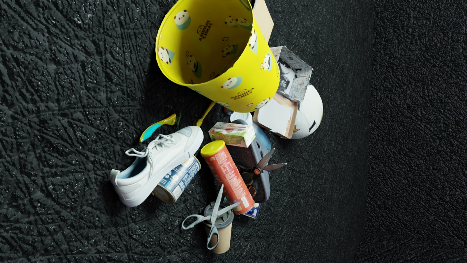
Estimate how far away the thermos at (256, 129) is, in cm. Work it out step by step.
Opposite edges: (230, 114), (271, 147)
True size parallel to the image plane ≈ 17.1 cm
Apparent size = √((271 - 230)² + (147 - 114)²) = 53 px
Focal length ≈ 330 px
Distance from the camera = focal length · true size / apparent size = 330 · 17.1 / 53 = 106.5 cm
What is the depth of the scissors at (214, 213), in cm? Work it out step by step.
Opposite edges: (223, 184), (181, 227)
True size parallel to the image plane ≈ 16.2 cm
Apparent size = √((223 - 181)² + (227 - 184)²) = 60 px
Distance from the camera = focal length · true size / apparent size = 330 · 16.2 / 60 = 89.1 cm
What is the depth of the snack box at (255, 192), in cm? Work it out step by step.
Opposite edges: (250, 167), (256, 218)
True size parallel to the image plane ≈ 17.1 cm
Apparent size = √((256 - 250)² + (218 - 167)²) = 51 px
Distance from the camera = focal length · true size / apparent size = 330 · 17.1 / 51 = 110.6 cm
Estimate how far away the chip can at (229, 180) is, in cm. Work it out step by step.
Opposite edges: (210, 142), (245, 212)
True size parallel to the image plane ≈ 22.1 cm
Apparent size = √((245 - 210)² + (212 - 142)²) = 78 px
Distance from the camera = focal length · true size / apparent size = 330 · 22.1 / 78 = 93.5 cm
